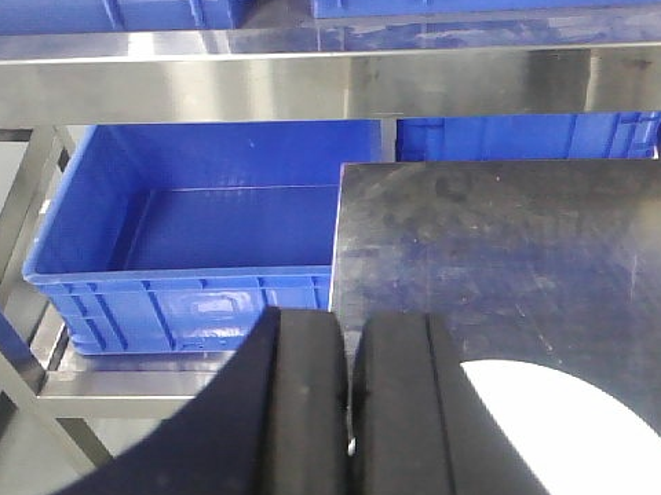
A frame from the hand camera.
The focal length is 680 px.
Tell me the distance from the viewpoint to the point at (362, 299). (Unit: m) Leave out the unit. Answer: 0.464
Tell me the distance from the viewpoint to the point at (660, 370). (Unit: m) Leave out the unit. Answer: 0.412
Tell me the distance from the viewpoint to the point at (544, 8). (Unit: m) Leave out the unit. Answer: 0.504
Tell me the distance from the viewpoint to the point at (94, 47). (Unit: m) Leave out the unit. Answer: 0.506
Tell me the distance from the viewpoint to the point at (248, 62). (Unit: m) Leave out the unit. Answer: 0.486
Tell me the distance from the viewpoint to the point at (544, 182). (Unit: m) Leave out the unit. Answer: 0.519
